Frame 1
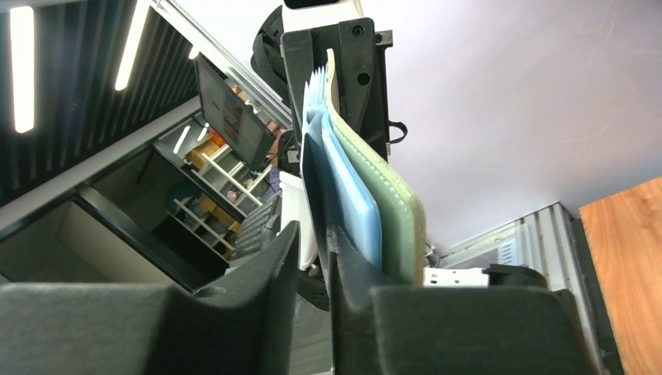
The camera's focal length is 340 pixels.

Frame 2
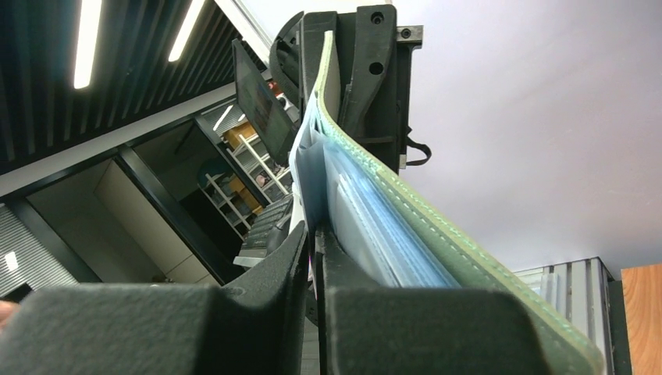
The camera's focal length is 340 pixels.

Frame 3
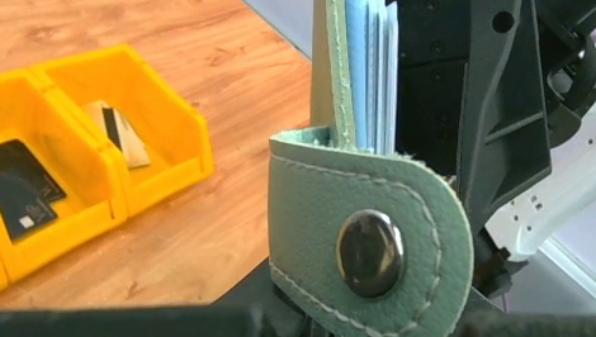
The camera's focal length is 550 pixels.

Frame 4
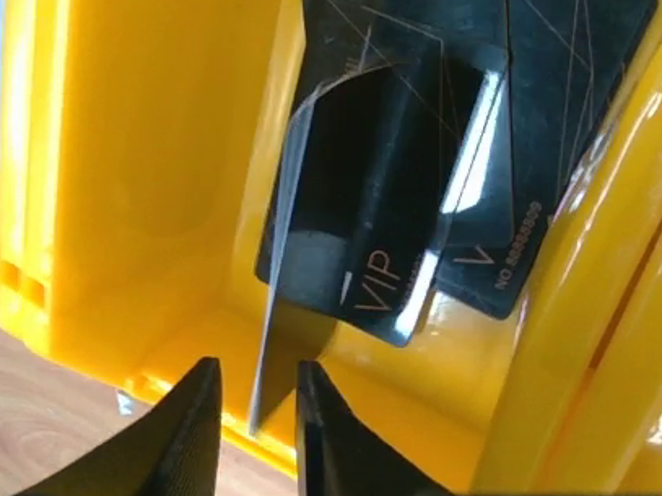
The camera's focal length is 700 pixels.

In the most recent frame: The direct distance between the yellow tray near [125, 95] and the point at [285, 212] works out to 5.6 centimeters.
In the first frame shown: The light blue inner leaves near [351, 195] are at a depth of 12.0 centimeters.
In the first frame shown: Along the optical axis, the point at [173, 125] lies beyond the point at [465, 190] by 369.7 centimeters.
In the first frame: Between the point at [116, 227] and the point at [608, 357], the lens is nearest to the point at [608, 357].
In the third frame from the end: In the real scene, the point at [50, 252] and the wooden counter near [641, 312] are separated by 420.3 centimeters, point to point.
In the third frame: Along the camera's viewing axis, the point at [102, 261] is 57.0 centimeters out.
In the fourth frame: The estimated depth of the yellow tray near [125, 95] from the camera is 15.6 centimeters.
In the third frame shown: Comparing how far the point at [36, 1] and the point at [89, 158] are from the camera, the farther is the point at [36, 1].
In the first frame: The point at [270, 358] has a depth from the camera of 7.2 centimeters.
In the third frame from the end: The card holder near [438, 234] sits 8.5 centimeters from the camera.
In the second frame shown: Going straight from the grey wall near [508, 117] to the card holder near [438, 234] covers 54.5 centimeters.
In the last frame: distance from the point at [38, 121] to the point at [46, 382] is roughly 18.4 centimeters
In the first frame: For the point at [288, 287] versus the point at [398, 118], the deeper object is the point at [398, 118].
